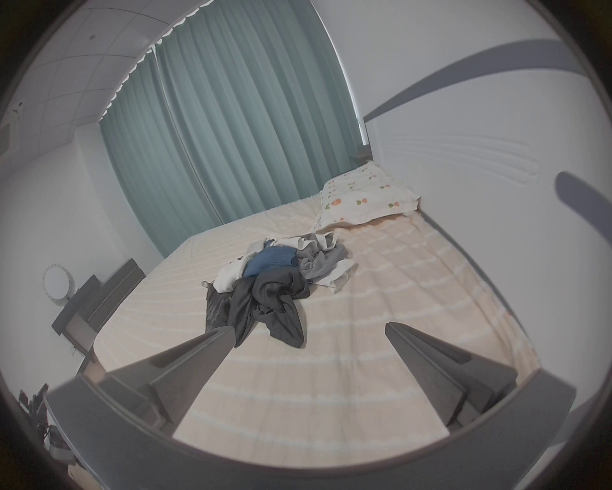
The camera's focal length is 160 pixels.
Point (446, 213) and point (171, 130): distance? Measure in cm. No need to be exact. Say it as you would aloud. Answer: two hundred thirty-nine centimetres
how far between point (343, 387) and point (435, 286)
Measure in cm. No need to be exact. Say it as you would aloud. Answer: twenty-nine centimetres
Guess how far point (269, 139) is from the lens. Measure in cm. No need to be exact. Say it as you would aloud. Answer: one hundred thirty-three centimetres
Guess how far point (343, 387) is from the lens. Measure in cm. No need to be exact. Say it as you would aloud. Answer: twenty-three centimetres
